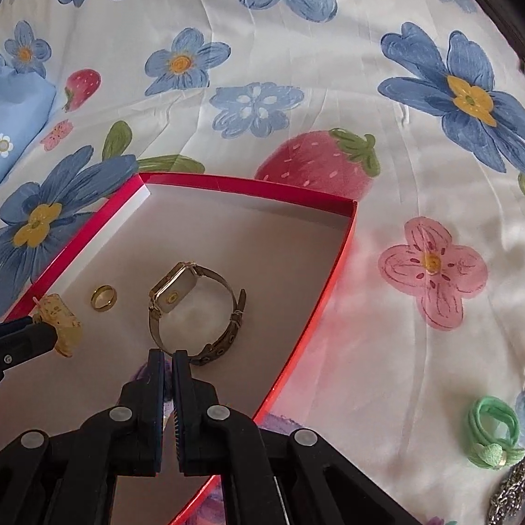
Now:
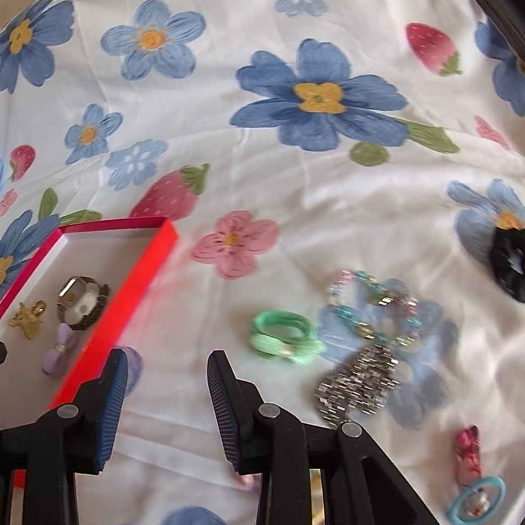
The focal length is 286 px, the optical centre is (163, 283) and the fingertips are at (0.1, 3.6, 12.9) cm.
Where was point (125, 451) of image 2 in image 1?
out of view
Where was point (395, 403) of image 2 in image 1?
out of view
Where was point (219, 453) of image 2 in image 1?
out of view
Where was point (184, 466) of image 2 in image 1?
out of view
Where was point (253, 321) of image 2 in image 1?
[473, 409]
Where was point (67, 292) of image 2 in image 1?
[169, 289]
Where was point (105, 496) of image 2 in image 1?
out of view
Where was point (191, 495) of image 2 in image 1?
out of view
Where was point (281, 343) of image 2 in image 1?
[501, 450]
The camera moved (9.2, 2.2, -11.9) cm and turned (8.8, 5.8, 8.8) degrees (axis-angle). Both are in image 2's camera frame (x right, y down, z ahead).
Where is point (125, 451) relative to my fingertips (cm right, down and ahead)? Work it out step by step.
Match in image 1: out of view, so can't triangulate
Depth by eye ≈ 16.8 cm
Right of the camera ≈ -2.6 cm
Down from the camera ≈ 11.3 cm
Offset = (right, down, depth) - fingertips = (-2.6, 11.3, 16.8) - (0.1, 3.6, 12.9) = (-2.7, 7.7, 3.9) cm
Between the fingers? no
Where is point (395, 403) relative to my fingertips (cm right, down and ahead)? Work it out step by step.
Match in image 1: out of view, so can't triangulate
Depth by eye ≈ 11.7 cm
Right of the camera ≈ 13.9 cm
Down from the camera ≈ 7.2 cm
Offset = (right, down, depth) - fingertips = (13.9, 7.2, 11.7) - (0.1, 3.6, 12.9) = (13.8, 3.6, -1.2) cm
Between the fingers? no
